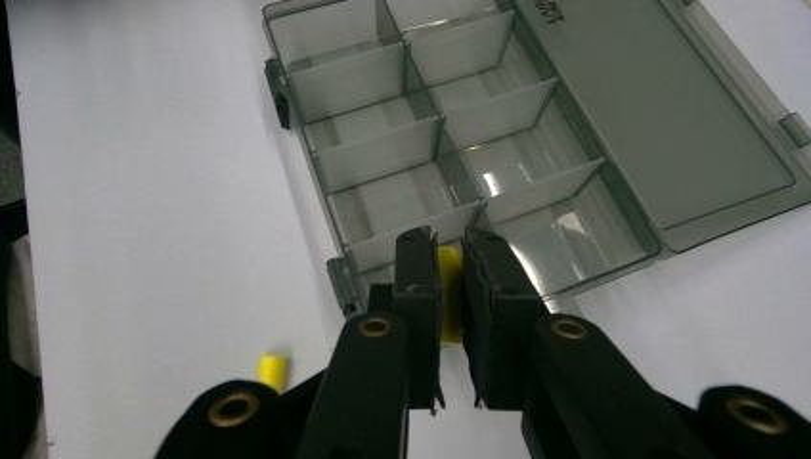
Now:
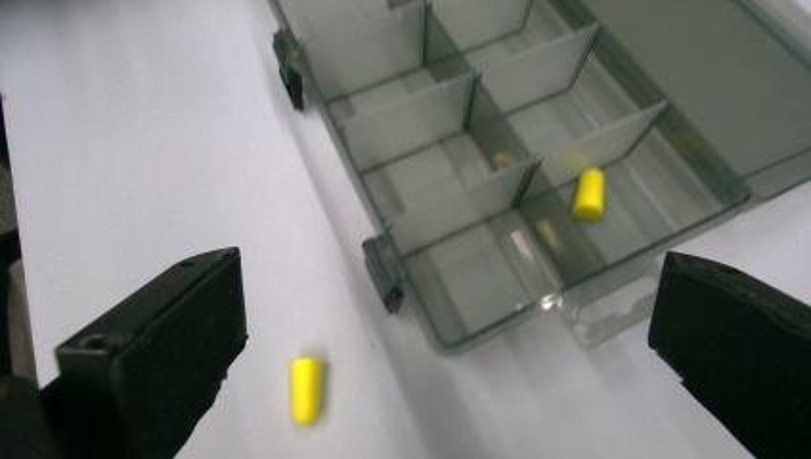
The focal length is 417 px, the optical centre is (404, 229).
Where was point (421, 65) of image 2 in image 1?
[401, 94]
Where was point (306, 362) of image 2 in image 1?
[273, 358]
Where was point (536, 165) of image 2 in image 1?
[482, 207]
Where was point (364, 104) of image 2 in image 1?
[345, 126]
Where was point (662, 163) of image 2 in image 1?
[606, 205]
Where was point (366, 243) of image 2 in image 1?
[329, 262]
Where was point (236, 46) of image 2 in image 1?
[234, 60]
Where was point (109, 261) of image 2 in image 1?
[107, 254]
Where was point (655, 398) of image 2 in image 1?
hidden
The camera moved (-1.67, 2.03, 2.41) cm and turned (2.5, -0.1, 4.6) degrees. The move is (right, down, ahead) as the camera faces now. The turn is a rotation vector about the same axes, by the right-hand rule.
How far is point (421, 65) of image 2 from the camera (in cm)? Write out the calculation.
In image 1: (401, 94)
Lens distortion: small
Corrected for the turn = (401, 94) rotated by (-2.5, 0.1, -4.6) degrees = (392, 114)
Disparity in y = 114 - 65 = 49 px
Pixels from centre = 114 - 229 = -115 px
Depth = (focal length × move down - pixels from centre × move ahead) / disparity = (417 × 2.03 - (-115) × 2.41) / 49 = (846.51 - (-277.15)) / 49 = 1123.66 / 49 = 22.9 cm
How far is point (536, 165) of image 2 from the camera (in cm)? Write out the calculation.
In image 1: (482, 207)
Lens distortion: small
Corrected for the turn = (482, 207) rotated by (-2.5, 0.1, -4.6) degrees = (481, 219)
Disparity in x = 481 - 536 = -55 px
Pixels from centre = 481 - 404 = 77 px
Depth = (focal length × move right - pixels from centre × move ahead) / disparity = (417 × (-1.67) - 77 × 2.41) / (-55) = (-696.39 - 185.57) / (-55) = -881.96 / (-55) = 16.0 cm
